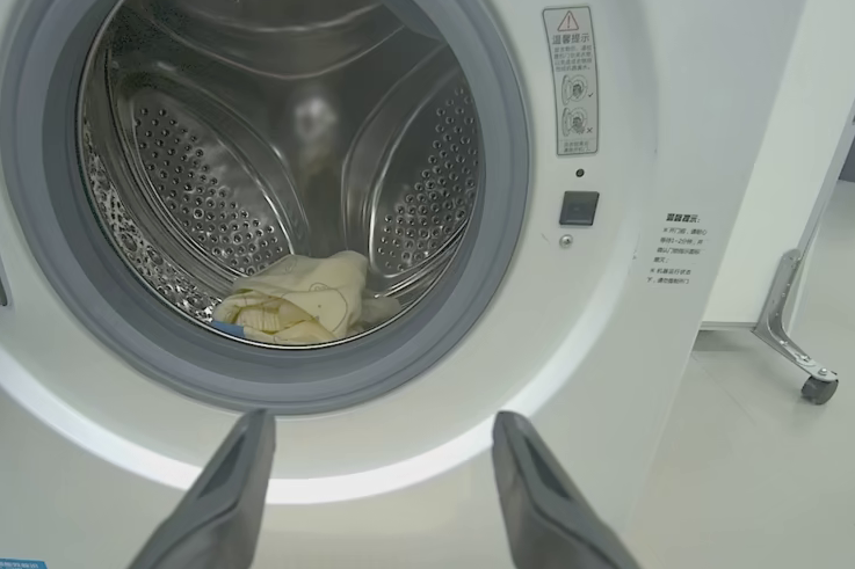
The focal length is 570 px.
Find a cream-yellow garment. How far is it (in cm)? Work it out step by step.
Location: (303, 304)
Opposite edges: (217, 305), (369, 294)
Size in the image = √((369 − 217)² + (305 − 294)²) = 152 px
Actual size ≈ 15.1 cm
Distance from the camera = focal length × actual size / size in the image = 570 × 15.1 / 152 = 56.6 cm
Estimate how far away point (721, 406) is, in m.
1.027
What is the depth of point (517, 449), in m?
0.094
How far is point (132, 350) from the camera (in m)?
0.421
